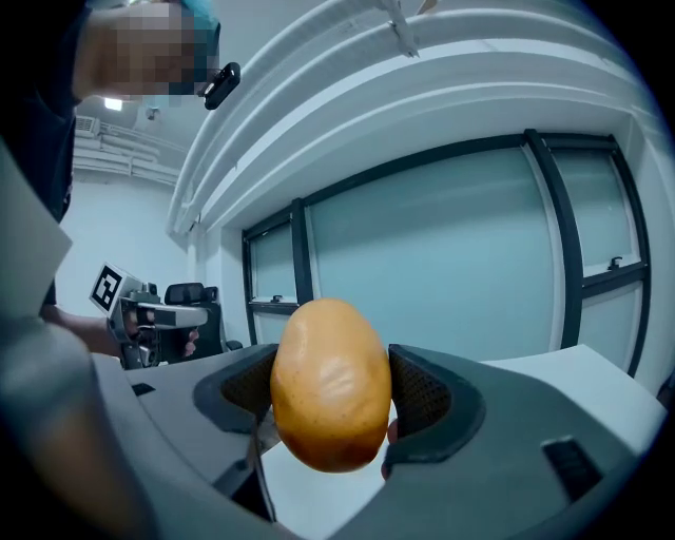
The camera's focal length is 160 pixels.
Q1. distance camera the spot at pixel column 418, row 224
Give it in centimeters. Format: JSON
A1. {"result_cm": 85.9}

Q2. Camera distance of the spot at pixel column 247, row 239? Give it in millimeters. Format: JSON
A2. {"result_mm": 1748}

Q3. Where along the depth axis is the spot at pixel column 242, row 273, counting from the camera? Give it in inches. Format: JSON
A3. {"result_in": 68.6}

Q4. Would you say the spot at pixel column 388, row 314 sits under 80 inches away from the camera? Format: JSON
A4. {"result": true}

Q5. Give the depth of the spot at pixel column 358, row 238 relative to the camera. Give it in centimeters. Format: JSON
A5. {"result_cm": 107.3}

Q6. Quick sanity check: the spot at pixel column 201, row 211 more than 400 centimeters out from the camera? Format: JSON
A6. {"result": false}

